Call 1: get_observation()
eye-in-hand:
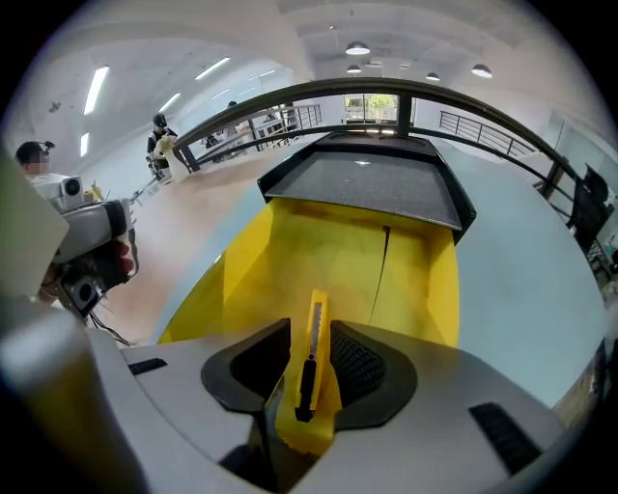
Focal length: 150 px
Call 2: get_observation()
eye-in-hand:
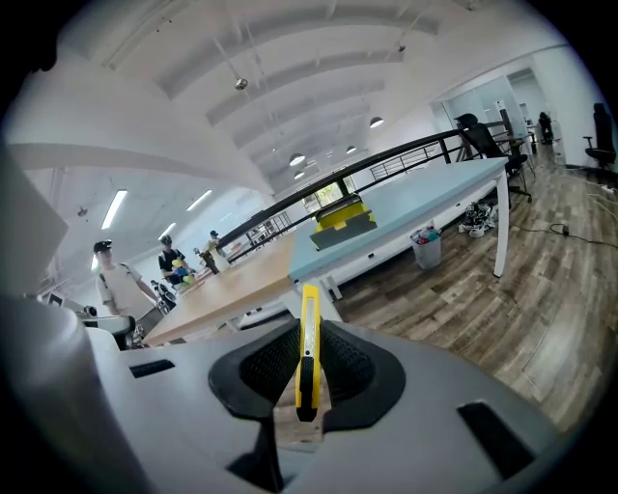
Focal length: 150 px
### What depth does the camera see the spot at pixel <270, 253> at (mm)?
Around 805 millimeters.

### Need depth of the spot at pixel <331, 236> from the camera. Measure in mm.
Around 413 millimeters.

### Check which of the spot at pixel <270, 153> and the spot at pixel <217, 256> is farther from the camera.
The spot at pixel <270, 153>.

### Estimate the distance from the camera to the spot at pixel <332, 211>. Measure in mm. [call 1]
Around 185 millimeters.

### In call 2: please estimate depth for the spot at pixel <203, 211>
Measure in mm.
Around 4736 millimeters.

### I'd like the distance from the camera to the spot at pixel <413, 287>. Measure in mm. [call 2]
Around 984 millimeters.

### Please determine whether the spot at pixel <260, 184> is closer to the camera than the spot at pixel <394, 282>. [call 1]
No.

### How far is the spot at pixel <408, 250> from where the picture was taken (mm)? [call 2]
Around 1385 millimeters.

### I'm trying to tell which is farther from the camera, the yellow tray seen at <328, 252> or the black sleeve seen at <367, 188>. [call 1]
The yellow tray.

